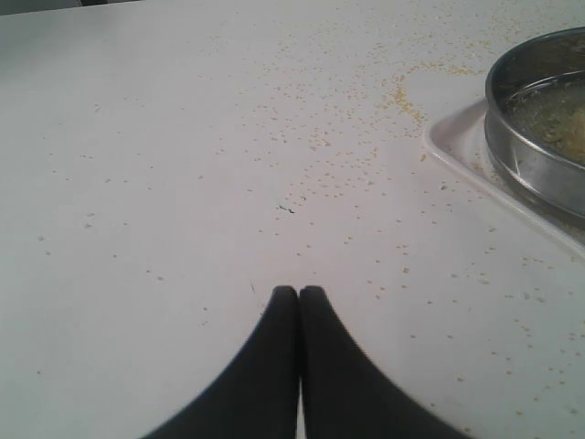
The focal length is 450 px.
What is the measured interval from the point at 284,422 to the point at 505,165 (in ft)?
0.923

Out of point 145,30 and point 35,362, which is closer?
point 35,362

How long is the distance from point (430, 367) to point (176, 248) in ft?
0.581

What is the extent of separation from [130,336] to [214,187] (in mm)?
129

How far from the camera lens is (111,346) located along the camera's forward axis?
261mm

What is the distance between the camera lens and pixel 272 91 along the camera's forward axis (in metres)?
0.446

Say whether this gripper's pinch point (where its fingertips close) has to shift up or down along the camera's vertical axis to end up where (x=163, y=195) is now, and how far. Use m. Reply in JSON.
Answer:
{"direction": "up", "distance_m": 0.035}

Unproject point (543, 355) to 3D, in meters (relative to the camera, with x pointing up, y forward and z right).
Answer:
(-0.080, 0.232, 0.129)

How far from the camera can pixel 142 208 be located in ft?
1.126

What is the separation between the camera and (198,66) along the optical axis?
1.640 feet

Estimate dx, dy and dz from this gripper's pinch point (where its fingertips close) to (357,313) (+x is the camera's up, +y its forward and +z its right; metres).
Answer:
(-0.034, 0.141, 0.037)

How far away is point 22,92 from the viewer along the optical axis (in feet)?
1.628

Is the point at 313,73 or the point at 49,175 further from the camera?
the point at 313,73

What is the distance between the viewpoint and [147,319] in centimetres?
27.2

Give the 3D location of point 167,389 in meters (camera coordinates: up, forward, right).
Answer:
(-0.100, 0.240, -0.065)

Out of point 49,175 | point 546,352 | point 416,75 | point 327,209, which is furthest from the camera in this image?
point 416,75

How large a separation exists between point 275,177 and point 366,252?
101 millimetres

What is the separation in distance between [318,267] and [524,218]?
0.136 m

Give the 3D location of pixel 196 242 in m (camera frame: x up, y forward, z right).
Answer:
(-0.030, 0.313, -0.065)

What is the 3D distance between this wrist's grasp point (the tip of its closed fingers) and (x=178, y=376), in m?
0.153

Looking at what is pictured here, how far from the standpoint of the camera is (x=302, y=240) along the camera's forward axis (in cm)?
30.3

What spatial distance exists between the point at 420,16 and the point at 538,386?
438mm

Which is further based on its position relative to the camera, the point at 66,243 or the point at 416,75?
the point at 416,75

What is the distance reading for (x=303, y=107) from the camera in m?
0.420

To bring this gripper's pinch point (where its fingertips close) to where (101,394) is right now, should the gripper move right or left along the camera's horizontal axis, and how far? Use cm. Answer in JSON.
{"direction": "left", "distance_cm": 10.2}

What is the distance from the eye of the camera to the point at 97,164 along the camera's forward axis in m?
0.390

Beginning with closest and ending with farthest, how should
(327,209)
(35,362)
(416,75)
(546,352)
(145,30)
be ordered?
(546,352)
(35,362)
(327,209)
(416,75)
(145,30)
